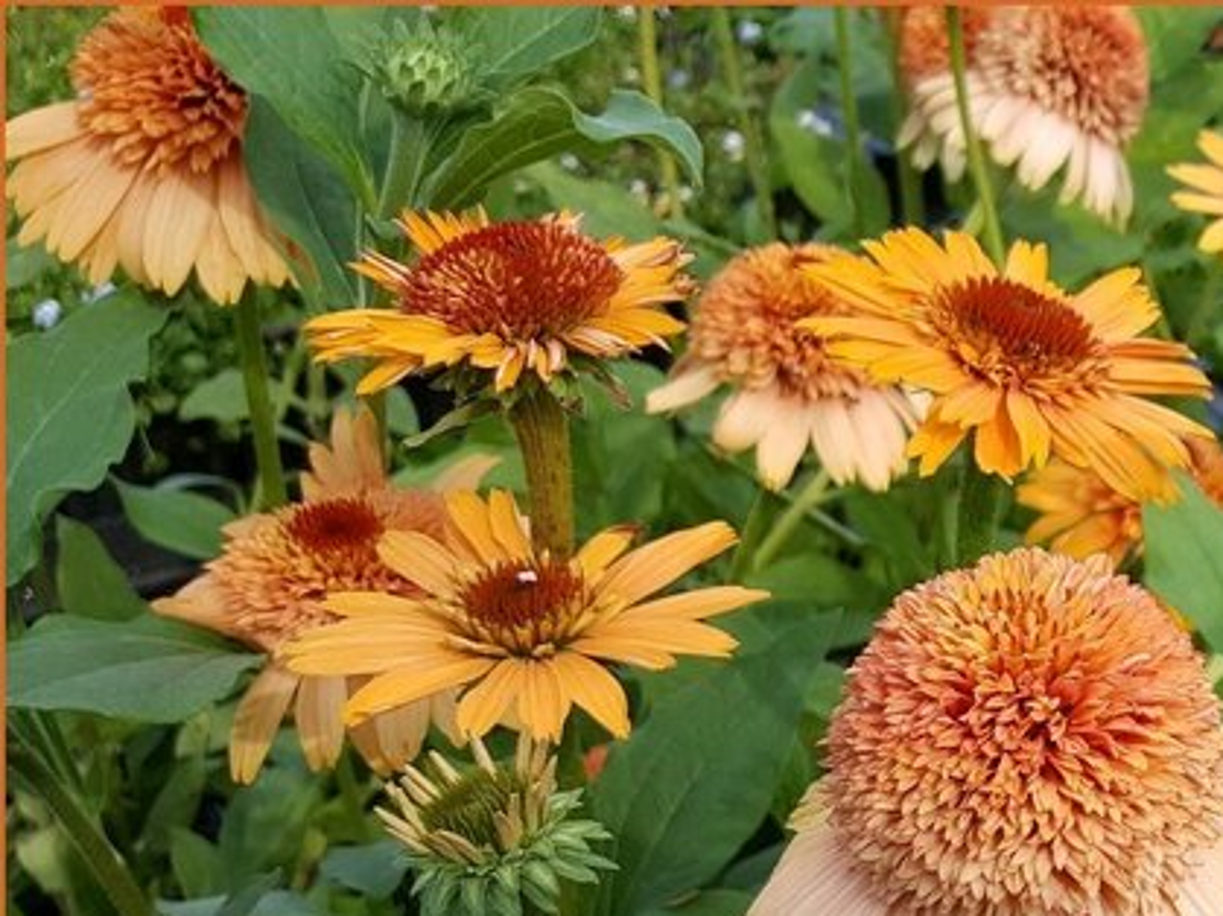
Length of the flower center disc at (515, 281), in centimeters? 4
